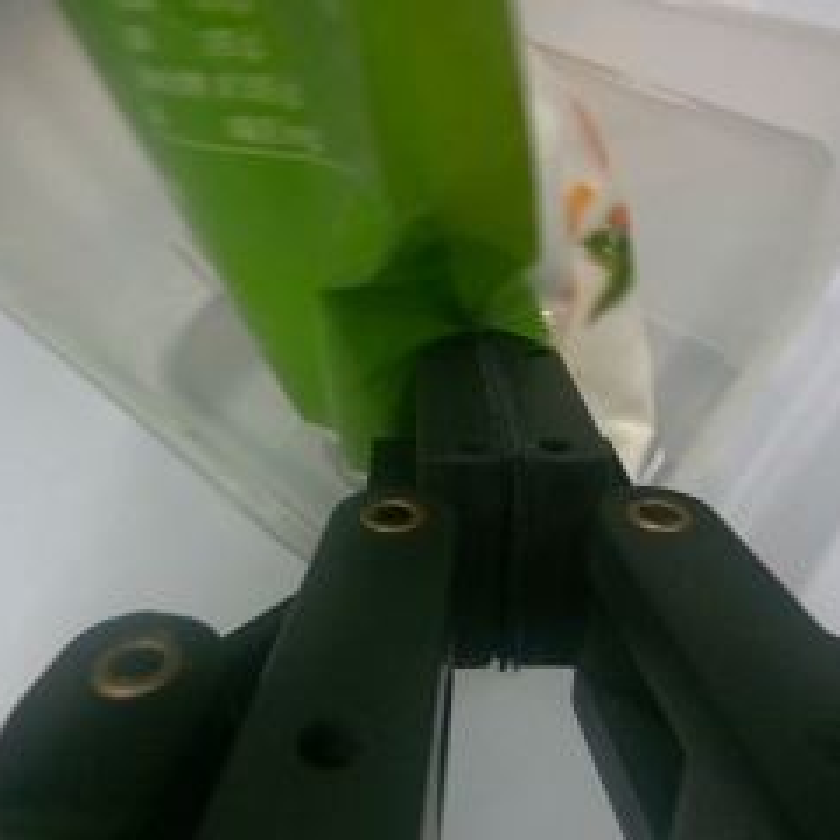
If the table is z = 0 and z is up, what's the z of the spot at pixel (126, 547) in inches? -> 0.0 inches.
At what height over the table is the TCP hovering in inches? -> 2.0 inches.
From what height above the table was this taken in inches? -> 6.0 inches.
